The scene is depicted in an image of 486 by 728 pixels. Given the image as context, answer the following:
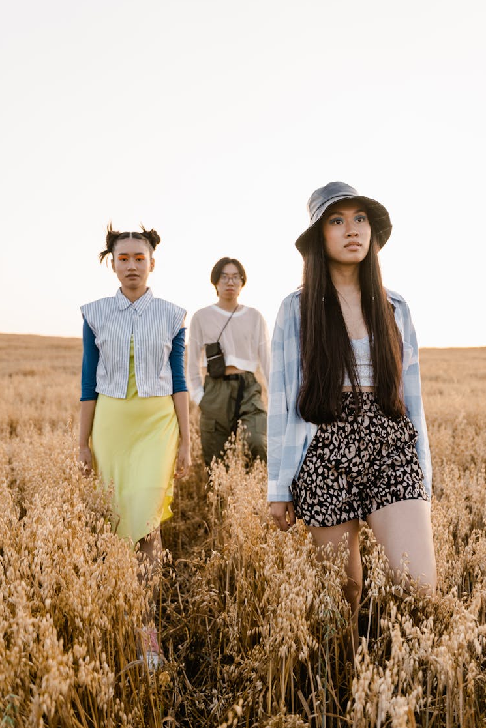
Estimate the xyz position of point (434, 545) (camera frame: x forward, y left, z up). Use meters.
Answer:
(2.56, -0.91, -0.86)

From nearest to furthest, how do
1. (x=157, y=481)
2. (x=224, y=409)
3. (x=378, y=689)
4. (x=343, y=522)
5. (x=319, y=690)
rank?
(x=378, y=689)
(x=319, y=690)
(x=343, y=522)
(x=157, y=481)
(x=224, y=409)

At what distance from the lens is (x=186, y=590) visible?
3310 millimetres

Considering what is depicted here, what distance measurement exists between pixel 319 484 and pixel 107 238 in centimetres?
199

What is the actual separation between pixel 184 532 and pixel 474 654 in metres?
2.42

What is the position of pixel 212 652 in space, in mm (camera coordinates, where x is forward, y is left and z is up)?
(2375, 132, -1270)

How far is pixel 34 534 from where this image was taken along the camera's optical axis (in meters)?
2.31

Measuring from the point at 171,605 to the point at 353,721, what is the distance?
1.52 metres

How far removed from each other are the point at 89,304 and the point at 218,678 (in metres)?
2.13

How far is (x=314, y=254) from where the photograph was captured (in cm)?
257

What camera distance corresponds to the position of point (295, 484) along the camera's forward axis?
244 cm

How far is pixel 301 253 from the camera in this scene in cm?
269

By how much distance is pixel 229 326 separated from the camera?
5.09 metres

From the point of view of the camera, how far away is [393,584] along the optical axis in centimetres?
214

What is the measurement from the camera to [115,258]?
323 centimetres

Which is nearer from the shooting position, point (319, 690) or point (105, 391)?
point (319, 690)

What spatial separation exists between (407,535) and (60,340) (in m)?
35.1

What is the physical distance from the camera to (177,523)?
13.4 ft

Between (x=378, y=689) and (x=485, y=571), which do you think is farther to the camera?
(x=485, y=571)

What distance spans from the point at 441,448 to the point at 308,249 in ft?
11.4

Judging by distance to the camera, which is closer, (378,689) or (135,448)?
(378,689)

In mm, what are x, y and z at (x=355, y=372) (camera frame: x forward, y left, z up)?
(2389, -496, -37)

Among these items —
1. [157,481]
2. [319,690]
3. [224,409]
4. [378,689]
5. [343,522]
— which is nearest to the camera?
[378,689]
